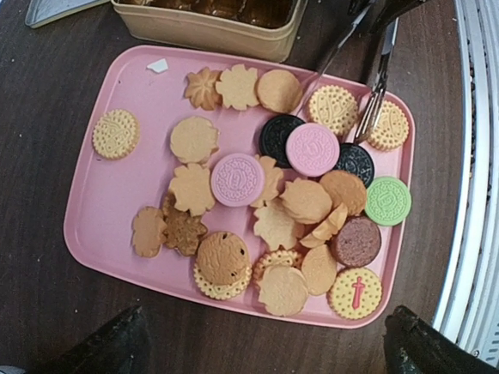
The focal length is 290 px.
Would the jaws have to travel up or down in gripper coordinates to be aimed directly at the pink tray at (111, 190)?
Down
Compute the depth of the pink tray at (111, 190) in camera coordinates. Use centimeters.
Approximately 24.2 centimetres
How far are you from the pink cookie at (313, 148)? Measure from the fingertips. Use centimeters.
Approximately 16.3 centimetres
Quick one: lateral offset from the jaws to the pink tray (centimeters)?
14.4 centimetres to the left
